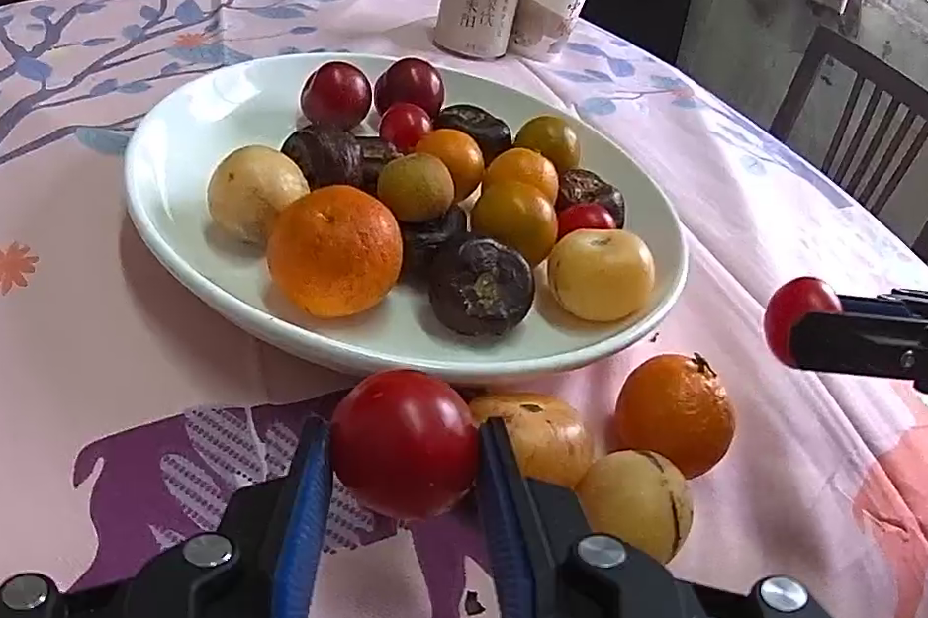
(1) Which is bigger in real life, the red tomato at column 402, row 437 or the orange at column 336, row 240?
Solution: The orange
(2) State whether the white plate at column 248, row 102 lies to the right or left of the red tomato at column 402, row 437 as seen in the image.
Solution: Left
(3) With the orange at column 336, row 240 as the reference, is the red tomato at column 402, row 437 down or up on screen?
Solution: Down
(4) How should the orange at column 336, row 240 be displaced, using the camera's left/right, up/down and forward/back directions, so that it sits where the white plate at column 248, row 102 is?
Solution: Left by 6.2 cm, up by 8.5 cm, forward by 11.5 cm
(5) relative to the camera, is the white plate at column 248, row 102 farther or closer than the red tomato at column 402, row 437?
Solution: Farther
